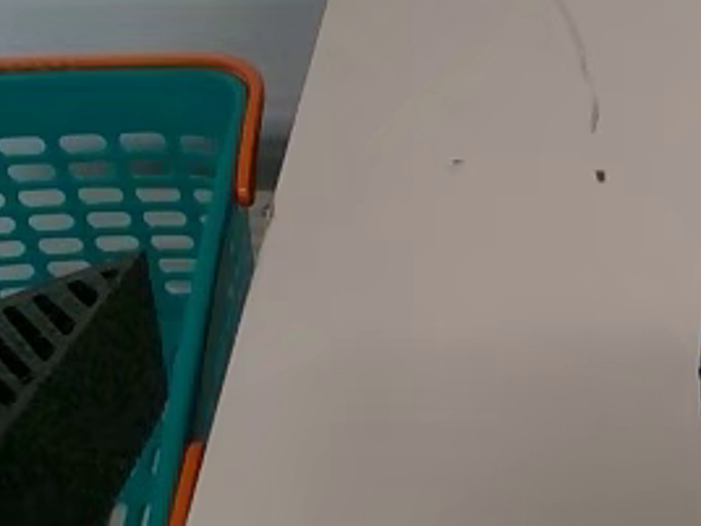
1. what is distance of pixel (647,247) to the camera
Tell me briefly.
Approximately 37.5 cm.
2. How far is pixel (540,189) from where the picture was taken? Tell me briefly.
Around 40.1 cm.
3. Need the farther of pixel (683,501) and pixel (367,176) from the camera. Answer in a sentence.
Pixel (367,176) is farther.
